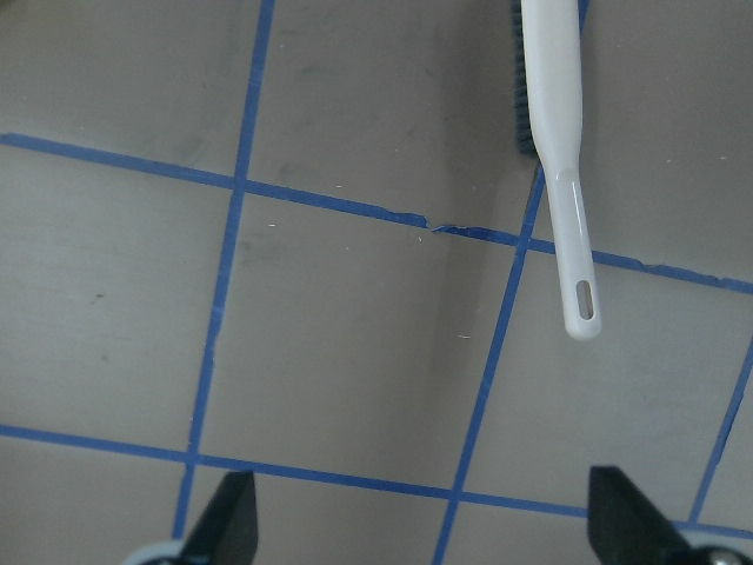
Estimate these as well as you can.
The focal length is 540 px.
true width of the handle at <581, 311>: 2 centimetres
